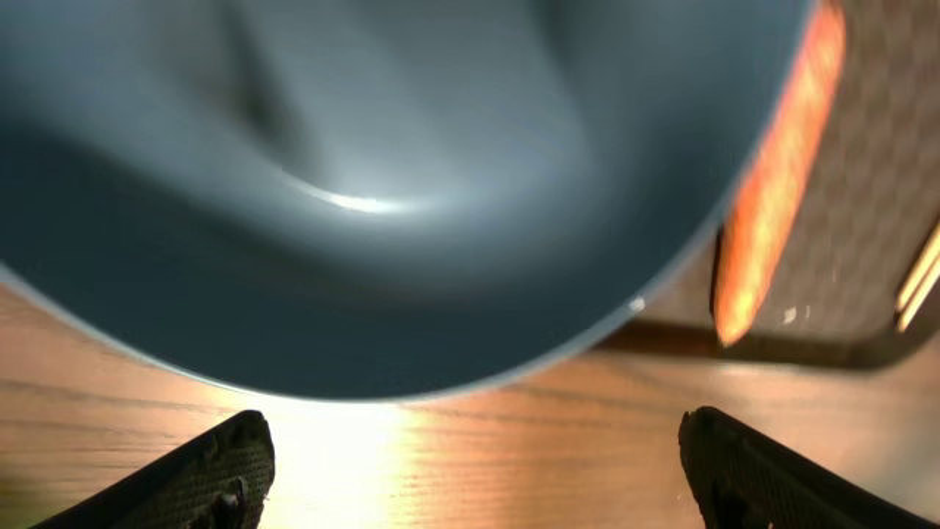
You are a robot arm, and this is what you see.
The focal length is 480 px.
- If the end effector should aim straight at the large dark blue round dish at 397,175, what in-plane move is needed?
- left: 2.4 centimetres, up: 3.0 centimetres
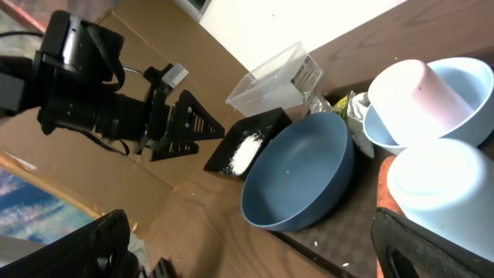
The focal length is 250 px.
- If the end effector should aim straight at the serving tray at 339,251, what in-plane move is needed?
- right: 10.2 centimetres, down: 15.4 centimetres
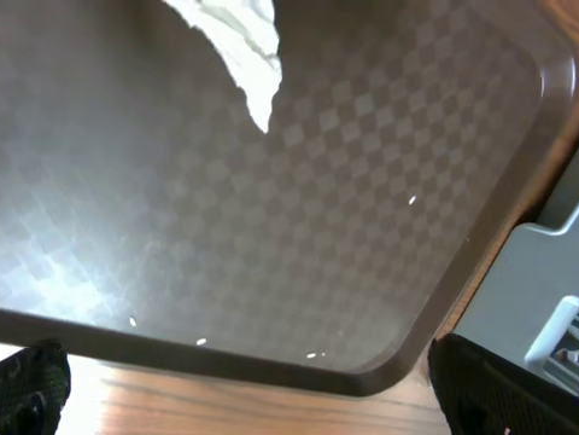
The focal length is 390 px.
- If the end effector should aim straight at the wrapper at 238,42, what in-plane move is needed?
- left: 0.4 centimetres, up: 6.5 centimetres
